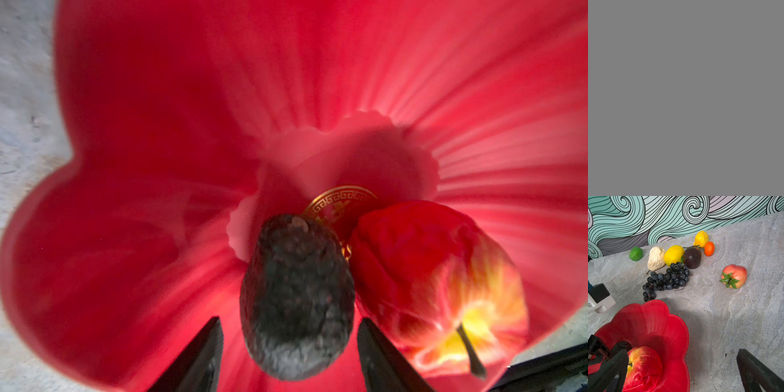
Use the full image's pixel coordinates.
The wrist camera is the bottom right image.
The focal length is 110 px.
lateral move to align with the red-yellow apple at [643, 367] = Left: 6.3 cm.
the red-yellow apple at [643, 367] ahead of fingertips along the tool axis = 4.7 cm.
